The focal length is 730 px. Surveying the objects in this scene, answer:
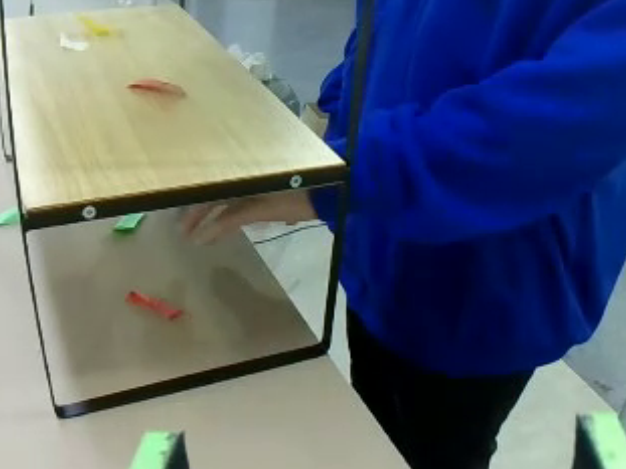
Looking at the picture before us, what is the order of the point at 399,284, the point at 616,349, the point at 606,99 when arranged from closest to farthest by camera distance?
the point at 606,99 → the point at 399,284 → the point at 616,349

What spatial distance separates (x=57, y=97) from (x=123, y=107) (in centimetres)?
5.5

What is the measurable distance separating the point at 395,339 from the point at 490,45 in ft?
1.010

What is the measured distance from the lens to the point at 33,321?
1.788ft

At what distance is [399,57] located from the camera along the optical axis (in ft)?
1.899

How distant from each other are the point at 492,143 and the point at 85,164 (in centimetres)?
25.9

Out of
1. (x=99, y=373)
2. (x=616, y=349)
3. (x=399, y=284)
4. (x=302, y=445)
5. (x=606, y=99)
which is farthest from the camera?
(x=616, y=349)

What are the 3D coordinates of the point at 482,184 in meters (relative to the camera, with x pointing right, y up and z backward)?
(0.113, 0.034, -0.476)

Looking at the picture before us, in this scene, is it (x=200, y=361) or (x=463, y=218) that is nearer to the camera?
(x=463, y=218)

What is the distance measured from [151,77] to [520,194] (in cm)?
30.0

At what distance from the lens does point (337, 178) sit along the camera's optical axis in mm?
462

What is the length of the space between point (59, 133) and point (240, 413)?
22.6 cm

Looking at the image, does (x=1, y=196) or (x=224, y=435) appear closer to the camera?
(x=224, y=435)

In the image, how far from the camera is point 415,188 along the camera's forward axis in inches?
19.76

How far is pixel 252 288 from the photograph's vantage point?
61.4 centimetres

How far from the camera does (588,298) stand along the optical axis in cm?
60.1

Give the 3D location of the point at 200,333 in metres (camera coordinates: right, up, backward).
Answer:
(-0.088, -0.077, -0.556)

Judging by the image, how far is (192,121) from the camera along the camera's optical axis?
494 millimetres

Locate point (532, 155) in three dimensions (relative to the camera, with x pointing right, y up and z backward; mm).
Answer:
(142, 51, -452)

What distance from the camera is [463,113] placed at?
0.472 m

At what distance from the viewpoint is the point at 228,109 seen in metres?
0.518

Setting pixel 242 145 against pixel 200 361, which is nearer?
pixel 242 145

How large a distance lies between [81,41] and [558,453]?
141.6 centimetres
